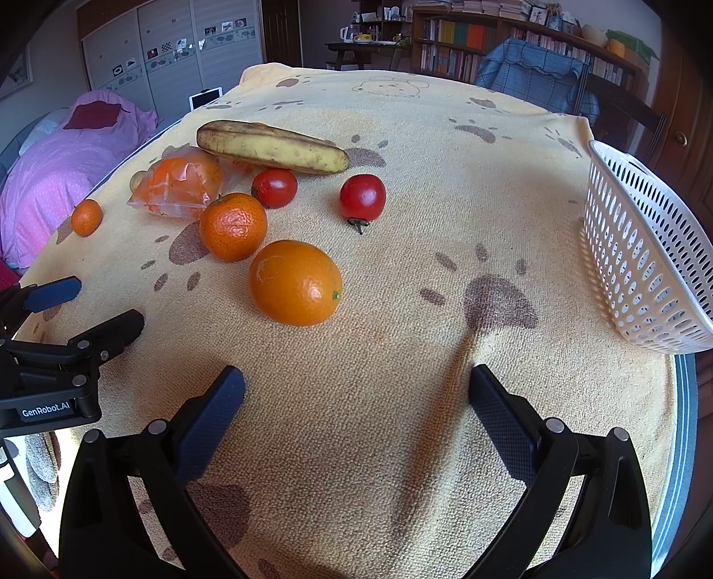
Along the camera's viewing axis, pixel (464, 403) is 10.1 cm out.
Given pixel (443, 291) and pixel (457, 422), the farther one from the lens is pixel (443, 291).
Of pixel (342, 232) and pixel (344, 289), the one farther from the camera is pixel (342, 232).
Pixel (325, 331) and pixel (342, 232) sit about 6.4 cm from each other.
From where the picture was taken, pixel (325, 331) is about 12.3 cm away.
distance from pixel (464, 403) to pixel (457, 422) is roughly 0.9 cm
